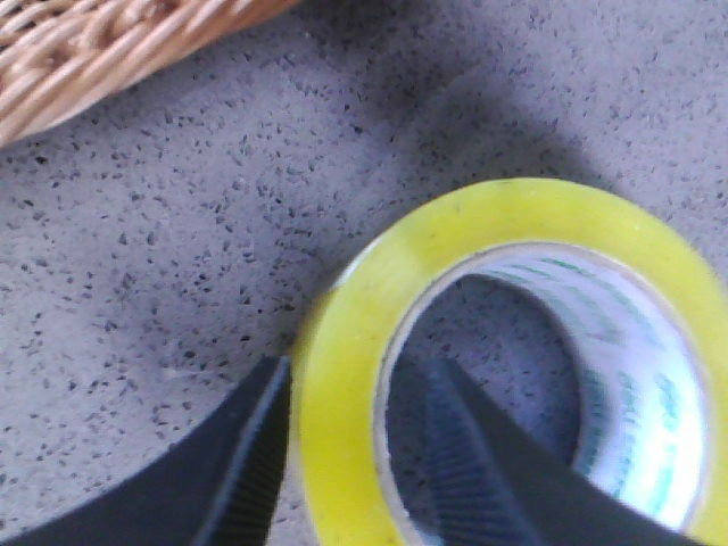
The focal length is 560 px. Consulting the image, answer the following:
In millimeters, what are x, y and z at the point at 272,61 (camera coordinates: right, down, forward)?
(-27, -61, 174)

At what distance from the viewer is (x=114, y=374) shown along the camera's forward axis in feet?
0.51

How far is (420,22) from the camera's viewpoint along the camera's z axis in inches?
7.23

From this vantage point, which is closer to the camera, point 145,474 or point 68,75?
point 145,474

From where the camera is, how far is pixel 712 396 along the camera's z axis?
132 mm

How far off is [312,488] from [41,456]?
8.4 cm

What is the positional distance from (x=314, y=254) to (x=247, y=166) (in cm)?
3.3

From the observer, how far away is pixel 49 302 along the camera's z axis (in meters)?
0.15

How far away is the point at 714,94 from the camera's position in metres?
0.20

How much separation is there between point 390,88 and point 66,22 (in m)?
0.09

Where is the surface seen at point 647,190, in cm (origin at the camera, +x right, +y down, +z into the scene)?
(9.9, -2.4, 19.5)

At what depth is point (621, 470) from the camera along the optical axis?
0.15m

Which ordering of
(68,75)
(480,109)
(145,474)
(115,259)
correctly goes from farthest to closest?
(480,109)
(115,259)
(68,75)
(145,474)

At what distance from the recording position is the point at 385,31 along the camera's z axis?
0.18 meters

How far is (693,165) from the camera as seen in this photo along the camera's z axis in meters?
0.20

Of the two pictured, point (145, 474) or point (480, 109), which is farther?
point (480, 109)

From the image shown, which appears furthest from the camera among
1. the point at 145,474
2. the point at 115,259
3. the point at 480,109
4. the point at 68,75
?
the point at 480,109

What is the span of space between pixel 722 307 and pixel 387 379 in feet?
0.27

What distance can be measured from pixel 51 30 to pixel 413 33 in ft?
0.34

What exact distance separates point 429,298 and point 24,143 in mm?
123

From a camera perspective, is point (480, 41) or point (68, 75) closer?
point (68, 75)

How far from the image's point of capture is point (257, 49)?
17.4 centimetres

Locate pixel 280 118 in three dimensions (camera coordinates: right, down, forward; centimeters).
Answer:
(-2.5, -4.3, 17.3)
